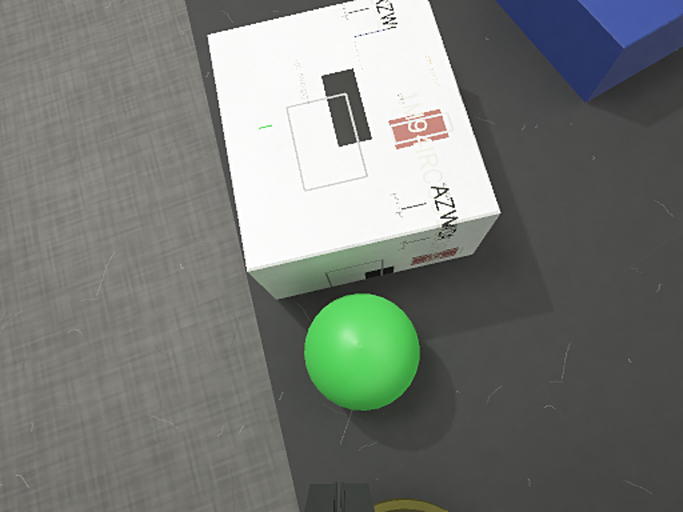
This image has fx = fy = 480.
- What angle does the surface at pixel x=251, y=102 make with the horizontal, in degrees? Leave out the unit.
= 0
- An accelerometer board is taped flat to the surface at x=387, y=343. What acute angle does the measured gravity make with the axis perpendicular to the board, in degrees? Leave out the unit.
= 26
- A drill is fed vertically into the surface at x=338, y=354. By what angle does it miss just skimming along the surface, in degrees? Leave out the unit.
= 68
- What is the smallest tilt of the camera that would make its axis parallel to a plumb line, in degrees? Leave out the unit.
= 17
